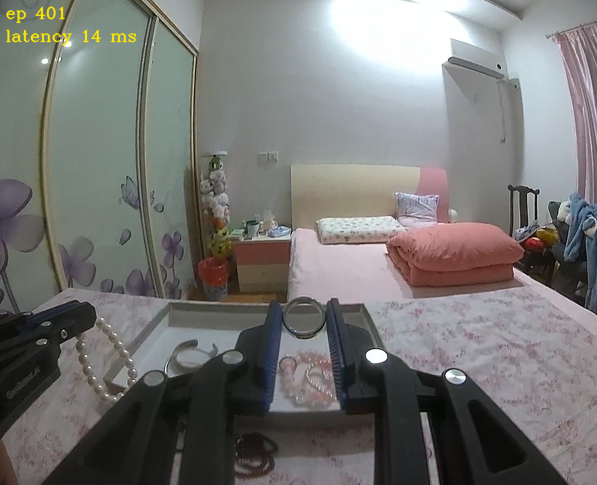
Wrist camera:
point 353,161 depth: 224cm
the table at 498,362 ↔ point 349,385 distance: 34cm
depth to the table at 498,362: 25cm
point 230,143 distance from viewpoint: 220cm
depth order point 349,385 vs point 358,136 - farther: Point 358,136
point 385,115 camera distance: 213cm
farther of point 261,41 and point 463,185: Point 463,185
